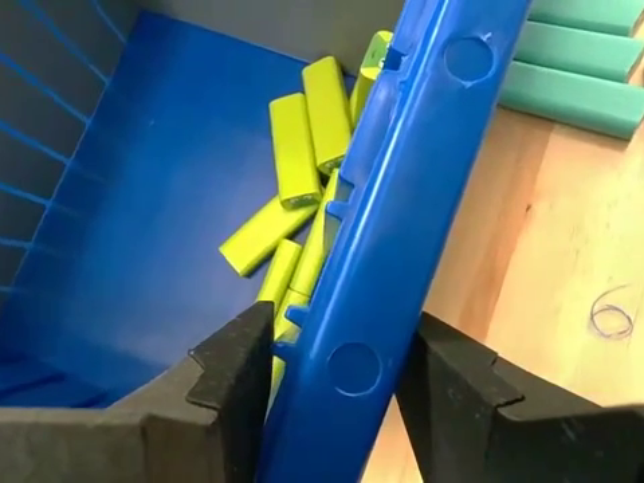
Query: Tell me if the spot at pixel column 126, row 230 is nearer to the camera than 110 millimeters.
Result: No.
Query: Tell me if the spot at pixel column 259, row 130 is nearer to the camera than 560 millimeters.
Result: Yes.
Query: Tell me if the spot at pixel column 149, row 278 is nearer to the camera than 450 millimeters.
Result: Yes.
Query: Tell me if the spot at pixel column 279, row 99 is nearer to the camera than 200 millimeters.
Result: No.
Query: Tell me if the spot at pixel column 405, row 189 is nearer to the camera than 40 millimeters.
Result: No.
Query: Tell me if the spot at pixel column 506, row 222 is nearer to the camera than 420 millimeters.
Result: Yes.
